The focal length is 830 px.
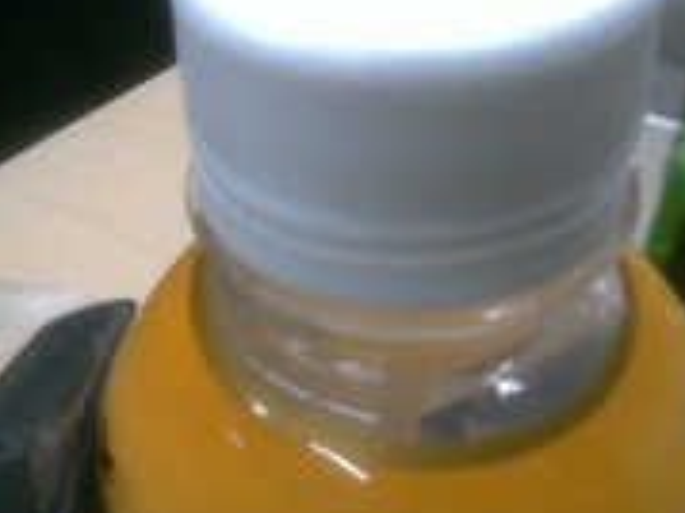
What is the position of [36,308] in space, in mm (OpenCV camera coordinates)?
(-109, 18, 290)

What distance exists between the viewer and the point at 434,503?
0.206 feet

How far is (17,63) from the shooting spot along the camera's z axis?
4.266 ft

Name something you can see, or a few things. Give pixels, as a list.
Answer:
- white cap (422, 24)

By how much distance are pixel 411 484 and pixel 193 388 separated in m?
0.02

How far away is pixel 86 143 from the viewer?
620mm

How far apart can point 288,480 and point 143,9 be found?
1.51 m

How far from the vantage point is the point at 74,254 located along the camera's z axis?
518 millimetres

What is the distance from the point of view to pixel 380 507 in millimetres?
63

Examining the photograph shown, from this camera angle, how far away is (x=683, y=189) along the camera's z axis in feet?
1.03

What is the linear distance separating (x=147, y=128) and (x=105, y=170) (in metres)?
0.06

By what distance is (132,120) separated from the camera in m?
0.64

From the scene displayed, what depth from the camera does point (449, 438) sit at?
63mm

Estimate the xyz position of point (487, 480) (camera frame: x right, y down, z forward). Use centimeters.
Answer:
(1.1, 1.7, 6.4)
